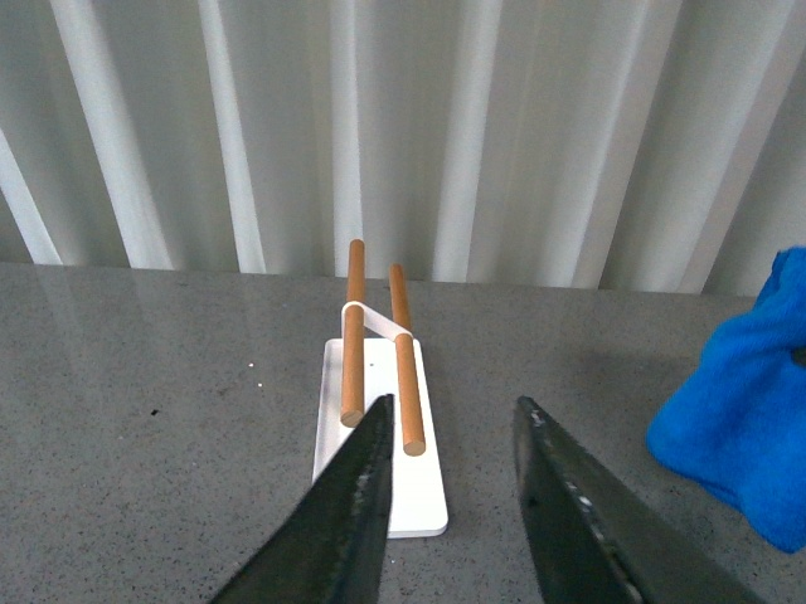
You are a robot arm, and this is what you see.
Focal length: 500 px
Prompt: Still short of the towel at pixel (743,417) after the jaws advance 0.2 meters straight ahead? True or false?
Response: False

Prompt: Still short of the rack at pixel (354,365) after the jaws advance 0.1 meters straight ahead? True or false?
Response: True

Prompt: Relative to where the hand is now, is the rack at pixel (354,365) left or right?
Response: left

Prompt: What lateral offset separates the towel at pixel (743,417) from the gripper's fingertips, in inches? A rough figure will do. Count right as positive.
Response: 8

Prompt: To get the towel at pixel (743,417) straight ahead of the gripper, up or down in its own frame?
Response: down

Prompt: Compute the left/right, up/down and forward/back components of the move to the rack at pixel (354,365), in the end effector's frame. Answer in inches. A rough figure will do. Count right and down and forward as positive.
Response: (-2, 5, 8)

